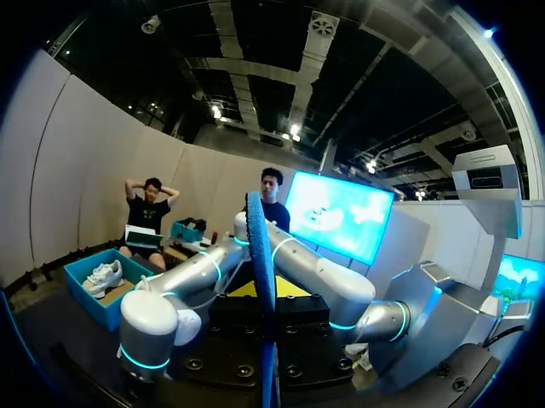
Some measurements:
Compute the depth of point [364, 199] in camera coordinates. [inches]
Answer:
56.4 in
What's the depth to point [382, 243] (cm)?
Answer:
204.6 cm
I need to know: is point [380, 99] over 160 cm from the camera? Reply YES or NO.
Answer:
YES
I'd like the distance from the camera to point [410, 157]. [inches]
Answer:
179.3 in
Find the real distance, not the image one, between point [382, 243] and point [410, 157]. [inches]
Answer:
181.2 in
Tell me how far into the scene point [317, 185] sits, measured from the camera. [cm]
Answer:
173.9 cm
